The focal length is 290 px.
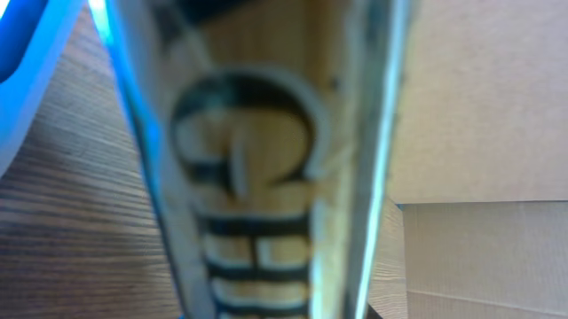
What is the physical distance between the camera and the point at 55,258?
0.424 ft

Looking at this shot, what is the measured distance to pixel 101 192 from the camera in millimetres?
149

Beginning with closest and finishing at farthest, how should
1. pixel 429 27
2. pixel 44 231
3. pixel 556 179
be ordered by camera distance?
pixel 44 231 < pixel 429 27 < pixel 556 179

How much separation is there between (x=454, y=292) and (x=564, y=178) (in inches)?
11.74

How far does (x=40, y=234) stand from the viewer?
12.6cm

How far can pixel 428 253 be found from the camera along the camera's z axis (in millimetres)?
616

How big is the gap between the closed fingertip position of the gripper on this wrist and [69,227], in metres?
0.11

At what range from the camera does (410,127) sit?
343 mm

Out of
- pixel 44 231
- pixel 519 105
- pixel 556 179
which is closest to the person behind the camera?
pixel 44 231

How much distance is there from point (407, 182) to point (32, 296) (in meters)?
0.53

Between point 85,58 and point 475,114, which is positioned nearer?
point 85,58

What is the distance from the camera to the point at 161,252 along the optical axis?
0.17 m

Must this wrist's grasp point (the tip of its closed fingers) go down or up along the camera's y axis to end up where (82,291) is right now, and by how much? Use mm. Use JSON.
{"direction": "down", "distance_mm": 29}

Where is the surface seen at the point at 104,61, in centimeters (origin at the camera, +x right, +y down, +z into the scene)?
(-9.9, -5.4, 15.9)

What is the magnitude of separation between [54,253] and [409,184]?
1.741 feet

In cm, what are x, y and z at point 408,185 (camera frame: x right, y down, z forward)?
(24.0, 5.2, 54.1)

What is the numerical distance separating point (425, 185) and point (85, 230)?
53.1 cm

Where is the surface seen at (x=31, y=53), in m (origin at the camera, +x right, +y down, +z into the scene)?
(-0.068, -0.029, 0.078)

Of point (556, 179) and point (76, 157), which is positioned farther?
point (556, 179)

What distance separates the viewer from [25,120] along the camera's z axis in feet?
0.27

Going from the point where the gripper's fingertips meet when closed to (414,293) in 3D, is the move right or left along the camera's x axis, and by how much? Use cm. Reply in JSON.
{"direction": "right", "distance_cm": 3.0}

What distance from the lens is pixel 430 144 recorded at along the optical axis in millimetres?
378

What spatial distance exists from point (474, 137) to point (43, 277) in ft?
1.35

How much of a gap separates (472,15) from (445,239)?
53.3cm

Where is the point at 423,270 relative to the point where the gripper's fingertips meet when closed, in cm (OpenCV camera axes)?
(30.7, 20.8, 52.1)

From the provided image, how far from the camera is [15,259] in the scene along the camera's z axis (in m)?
0.12

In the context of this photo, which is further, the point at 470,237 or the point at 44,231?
the point at 470,237
